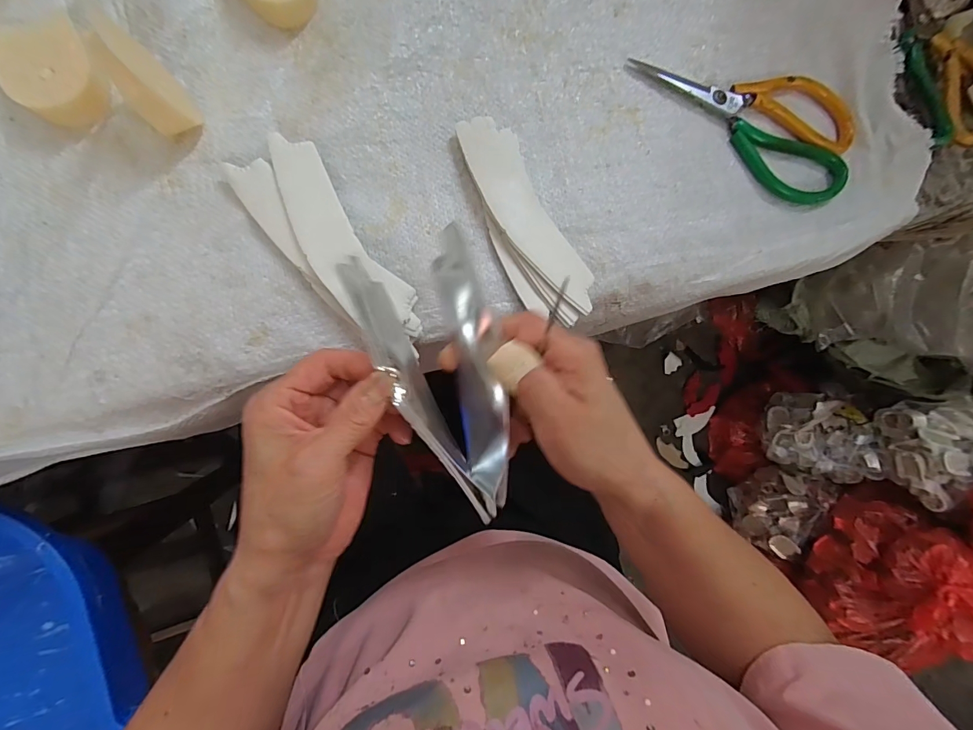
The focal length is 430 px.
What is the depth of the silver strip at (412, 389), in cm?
23.2
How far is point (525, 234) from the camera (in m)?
0.298
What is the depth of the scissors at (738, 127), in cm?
33.6
